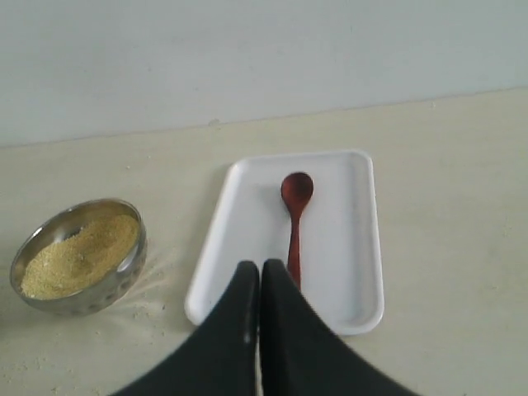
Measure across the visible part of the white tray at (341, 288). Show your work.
True span ≈ 19.5 cm
Edges: (205, 242), (379, 242)
Apparent span = 379 - 205 = 174 px
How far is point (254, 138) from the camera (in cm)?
63.7
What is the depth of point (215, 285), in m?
0.43
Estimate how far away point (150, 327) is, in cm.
41.4
